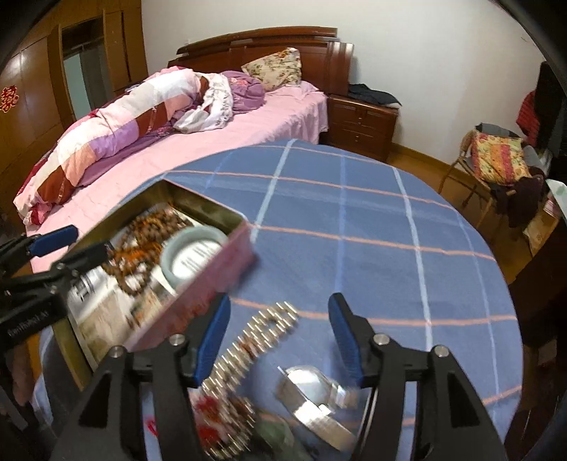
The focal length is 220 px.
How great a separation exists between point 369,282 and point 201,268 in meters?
0.145

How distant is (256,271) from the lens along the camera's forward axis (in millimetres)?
200

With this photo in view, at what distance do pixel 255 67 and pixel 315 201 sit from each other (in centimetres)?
168.8

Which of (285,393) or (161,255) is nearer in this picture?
(285,393)

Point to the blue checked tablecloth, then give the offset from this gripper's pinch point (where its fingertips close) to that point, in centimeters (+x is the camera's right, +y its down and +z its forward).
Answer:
(354, 220), offset (8.7, -6.1, 10.6)

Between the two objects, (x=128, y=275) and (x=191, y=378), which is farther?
(x=128, y=275)

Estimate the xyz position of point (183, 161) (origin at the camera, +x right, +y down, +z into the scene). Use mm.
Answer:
(-310, -268, 644)

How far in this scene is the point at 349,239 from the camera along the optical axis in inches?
8.64

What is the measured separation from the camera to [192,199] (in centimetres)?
21.9

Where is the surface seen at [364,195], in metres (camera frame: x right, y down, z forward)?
(0.115, -0.061, 0.262)

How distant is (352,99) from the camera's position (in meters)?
1.294

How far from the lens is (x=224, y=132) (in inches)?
31.85

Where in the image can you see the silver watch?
(315, 400)

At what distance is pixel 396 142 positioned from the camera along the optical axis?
1614 millimetres

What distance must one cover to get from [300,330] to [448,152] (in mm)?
2172

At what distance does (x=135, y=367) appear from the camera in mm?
61

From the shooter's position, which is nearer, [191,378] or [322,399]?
[191,378]

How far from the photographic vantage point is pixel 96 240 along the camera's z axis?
0.598ft

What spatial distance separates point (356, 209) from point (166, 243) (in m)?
0.218
